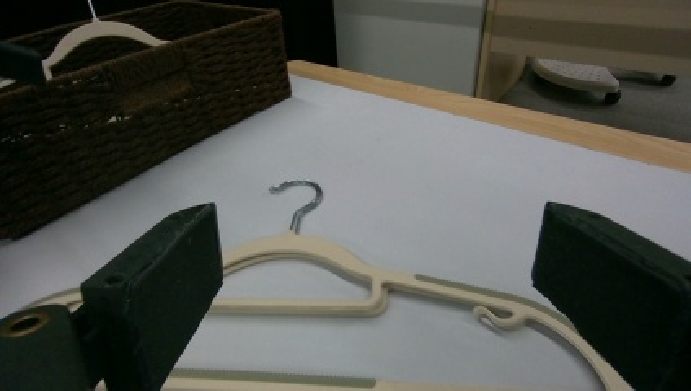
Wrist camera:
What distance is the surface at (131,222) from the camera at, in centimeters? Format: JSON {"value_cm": 34.2}
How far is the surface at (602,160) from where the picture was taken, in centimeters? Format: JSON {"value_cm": 34.3}
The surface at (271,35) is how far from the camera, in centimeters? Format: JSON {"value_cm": 46.2}
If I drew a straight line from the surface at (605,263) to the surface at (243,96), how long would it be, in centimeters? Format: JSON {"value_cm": 45.8}
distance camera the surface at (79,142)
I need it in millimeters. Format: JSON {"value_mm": 342}
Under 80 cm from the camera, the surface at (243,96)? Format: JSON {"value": true}
